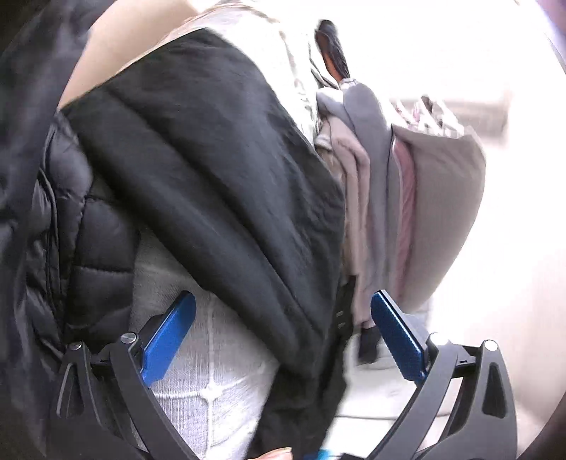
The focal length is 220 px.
[request] the spot at (137, 182) or the spot at (331, 96) nearer to camera
[reply] spot at (137, 182)
[request] What's the camera depth reading for the spot at (342, 323) in metres? Just the number.
[reply] 0.507
[request] Could you figure out which of the spot at (420, 234) and the spot at (279, 47) is farther away?
[reply] spot at (420, 234)
[request] The spot at (263, 380) is how far from the camera in metres? Just the number.
[reply] 0.160
[request] How far does the spot at (332, 53) lie from the point of view of this shot in metres? Just the number.
[reply] 0.592
[request] Any idea how far the spot at (263, 380) is from the spot at (342, 323) in metres? Just the number.
[reply] 0.401
[request] distance the spot at (332, 53) and the spot at (420, 234)
In metres, please. Just the number.
[reply] 0.702
